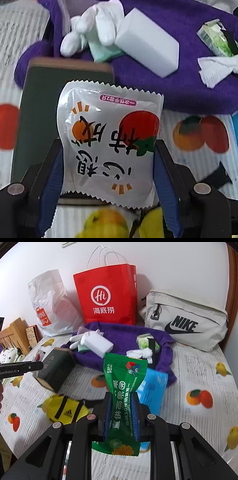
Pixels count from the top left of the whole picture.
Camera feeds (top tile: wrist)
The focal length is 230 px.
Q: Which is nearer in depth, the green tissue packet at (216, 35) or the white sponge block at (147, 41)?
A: The white sponge block.
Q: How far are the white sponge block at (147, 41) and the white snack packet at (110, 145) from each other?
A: 175 millimeters.
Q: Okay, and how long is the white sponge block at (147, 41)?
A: 89 millimeters.
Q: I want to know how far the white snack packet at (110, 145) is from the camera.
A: 112 millimeters.
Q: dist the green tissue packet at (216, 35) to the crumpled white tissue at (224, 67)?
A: 63 millimeters.
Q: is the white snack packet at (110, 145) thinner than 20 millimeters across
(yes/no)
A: No.
